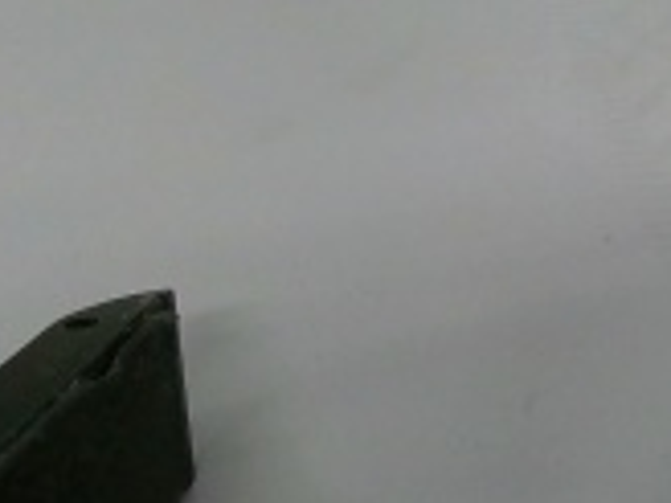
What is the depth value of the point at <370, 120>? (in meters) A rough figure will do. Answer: 0.13
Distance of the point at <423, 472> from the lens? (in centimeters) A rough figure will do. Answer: 11
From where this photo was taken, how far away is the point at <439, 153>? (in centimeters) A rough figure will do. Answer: 13
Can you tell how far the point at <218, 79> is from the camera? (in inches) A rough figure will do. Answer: 6
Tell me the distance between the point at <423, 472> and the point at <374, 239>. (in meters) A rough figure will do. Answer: 0.03
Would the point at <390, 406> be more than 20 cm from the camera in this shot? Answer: No.
